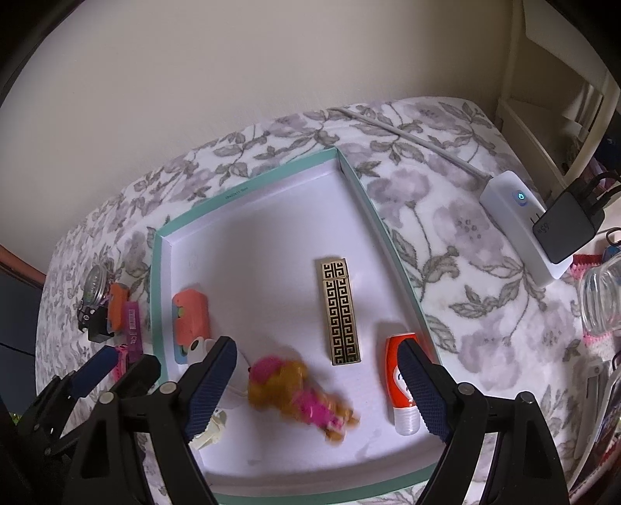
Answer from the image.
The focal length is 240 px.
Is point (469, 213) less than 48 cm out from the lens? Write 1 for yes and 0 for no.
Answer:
1
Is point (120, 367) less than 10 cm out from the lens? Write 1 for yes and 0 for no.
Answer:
0
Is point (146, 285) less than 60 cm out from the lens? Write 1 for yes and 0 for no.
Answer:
1
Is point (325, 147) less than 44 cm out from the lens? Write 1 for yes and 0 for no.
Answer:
1
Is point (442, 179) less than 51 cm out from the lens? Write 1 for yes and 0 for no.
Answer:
1
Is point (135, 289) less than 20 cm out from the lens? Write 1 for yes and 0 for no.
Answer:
0
